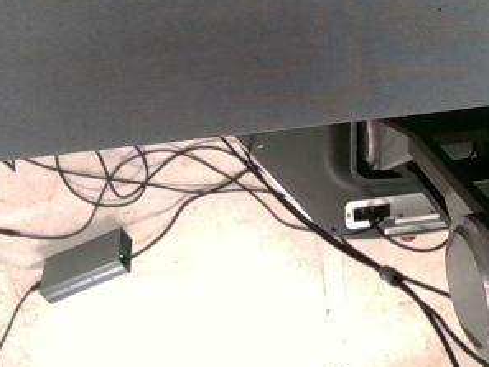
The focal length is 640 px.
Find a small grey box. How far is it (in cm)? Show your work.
Position in the image: (99, 259)
Edges: (40, 283), (130, 247)
Size in the image = sqrt((130 - 40)**2 + (283 - 247)**2) = 97 px
Real size ~ 21.8 cm
Distance = focal length * real size / size in the image = 640 * 21.8 / 97 = 143.8 cm
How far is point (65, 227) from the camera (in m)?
1.413
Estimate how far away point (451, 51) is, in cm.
21.9
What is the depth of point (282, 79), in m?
0.220
